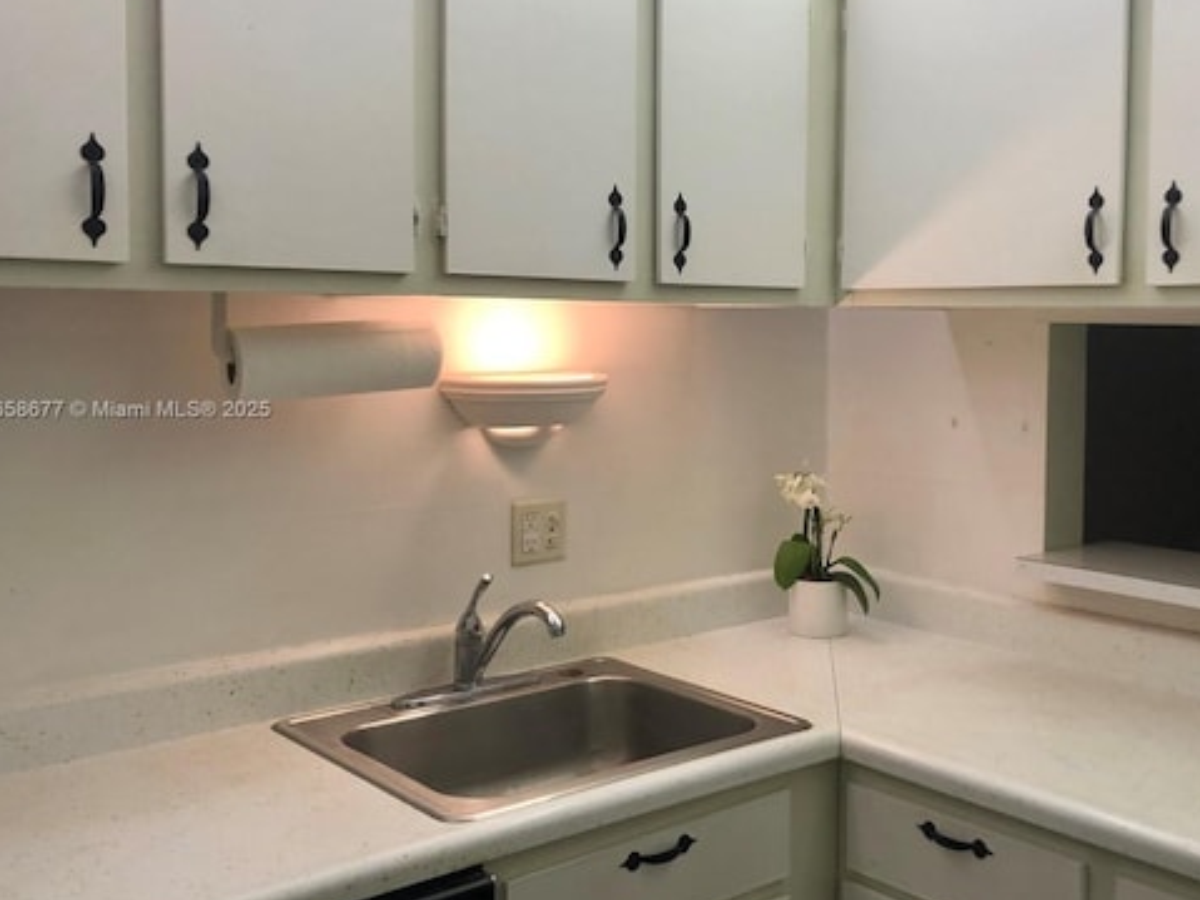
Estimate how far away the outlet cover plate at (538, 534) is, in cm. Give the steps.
Endpoints: (538, 500), (538, 565)
True size ≈ 11.2 cm
Apparent size = 565 − 500 = 65 px
Focal length ≈ 1340 px
Distance from the camera = focal length × true size / apparent size = 1340 × 11.2 / 65 = 230.9 cm
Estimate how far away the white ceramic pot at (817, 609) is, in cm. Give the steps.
Endpoints: (787, 610), (848, 610)
True size ≈ 11.5 cm
Apparent size = 848 − 787 = 61 px
Distance from the camera = focal length × true size / apparent size = 1340 × 11.5 / 61 = 252.6 cm
